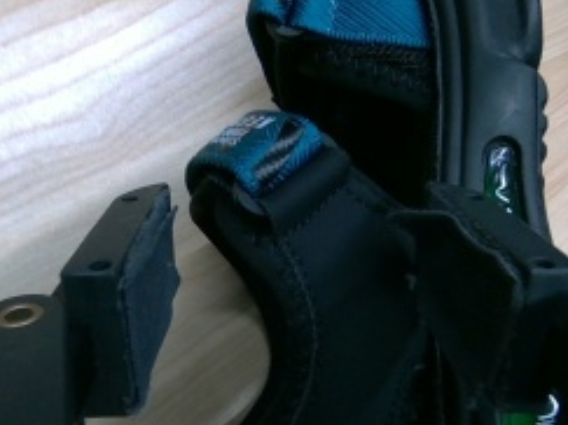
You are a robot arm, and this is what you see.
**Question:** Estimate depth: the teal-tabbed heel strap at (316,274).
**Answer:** Close to 10.5 cm.

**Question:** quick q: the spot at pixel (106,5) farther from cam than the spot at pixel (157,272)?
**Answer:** yes

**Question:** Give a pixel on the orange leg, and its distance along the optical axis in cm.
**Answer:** I don't see the orange leg anywhere in the frame.

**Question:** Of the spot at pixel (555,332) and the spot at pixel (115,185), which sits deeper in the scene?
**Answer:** Farther: the spot at pixel (115,185)

